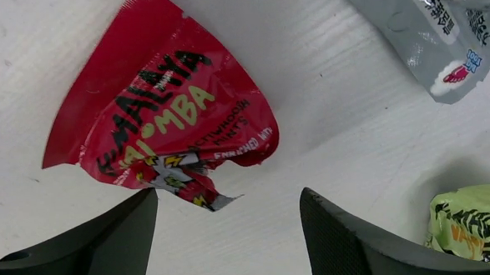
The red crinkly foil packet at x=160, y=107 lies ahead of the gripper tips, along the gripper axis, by 1.5 centimetres.
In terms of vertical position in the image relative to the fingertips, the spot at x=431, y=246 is further down.
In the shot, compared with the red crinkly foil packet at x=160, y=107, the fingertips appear lower.
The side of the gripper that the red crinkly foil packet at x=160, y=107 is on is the left.
